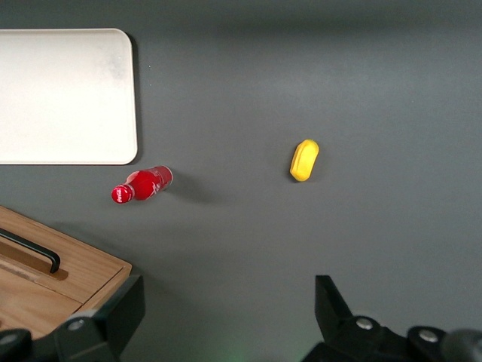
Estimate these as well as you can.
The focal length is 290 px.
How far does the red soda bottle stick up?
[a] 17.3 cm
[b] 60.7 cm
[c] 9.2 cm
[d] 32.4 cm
a
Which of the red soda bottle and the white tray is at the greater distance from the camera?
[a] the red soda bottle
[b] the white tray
b
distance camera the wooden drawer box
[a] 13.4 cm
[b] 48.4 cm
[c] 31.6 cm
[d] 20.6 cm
b
